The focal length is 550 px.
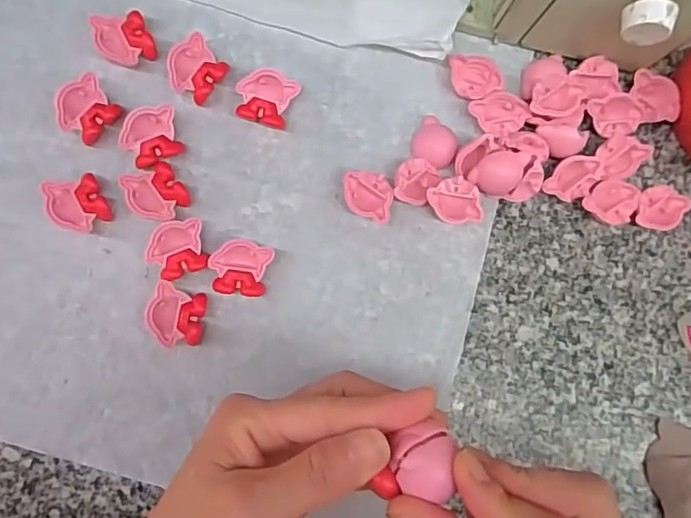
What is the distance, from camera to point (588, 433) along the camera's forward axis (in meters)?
0.358

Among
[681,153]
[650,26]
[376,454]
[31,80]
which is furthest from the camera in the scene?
[681,153]

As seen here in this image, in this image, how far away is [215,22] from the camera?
0.354 m

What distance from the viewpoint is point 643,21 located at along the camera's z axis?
0.967ft

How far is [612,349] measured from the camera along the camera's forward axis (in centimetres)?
36.5

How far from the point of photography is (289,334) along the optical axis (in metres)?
0.341

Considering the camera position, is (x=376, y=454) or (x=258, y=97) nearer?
(x=376, y=454)

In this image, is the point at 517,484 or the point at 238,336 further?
the point at 238,336

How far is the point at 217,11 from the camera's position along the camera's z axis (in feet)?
1.162

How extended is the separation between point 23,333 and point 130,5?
8.54 inches

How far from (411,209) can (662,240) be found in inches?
6.61

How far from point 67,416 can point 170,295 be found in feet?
0.314

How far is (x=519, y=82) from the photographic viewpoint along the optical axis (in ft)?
1.232

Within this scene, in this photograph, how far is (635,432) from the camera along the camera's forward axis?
361 mm

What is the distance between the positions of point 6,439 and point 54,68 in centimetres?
23.0

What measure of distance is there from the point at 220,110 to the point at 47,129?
10.9 centimetres

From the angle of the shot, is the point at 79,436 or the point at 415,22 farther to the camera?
the point at 415,22

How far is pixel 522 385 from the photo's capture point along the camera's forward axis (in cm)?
35.6

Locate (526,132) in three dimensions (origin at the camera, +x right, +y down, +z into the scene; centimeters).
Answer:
(11.1, -7.9, 34.9)

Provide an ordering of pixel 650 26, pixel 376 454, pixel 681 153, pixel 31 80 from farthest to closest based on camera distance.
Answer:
pixel 681 153
pixel 31 80
pixel 650 26
pixel 376 454

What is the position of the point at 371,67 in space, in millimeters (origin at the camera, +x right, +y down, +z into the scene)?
(17, -127, 365)

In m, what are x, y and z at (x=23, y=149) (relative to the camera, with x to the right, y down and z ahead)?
(-0.201, -0.069, 0.332)

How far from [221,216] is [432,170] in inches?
5.41
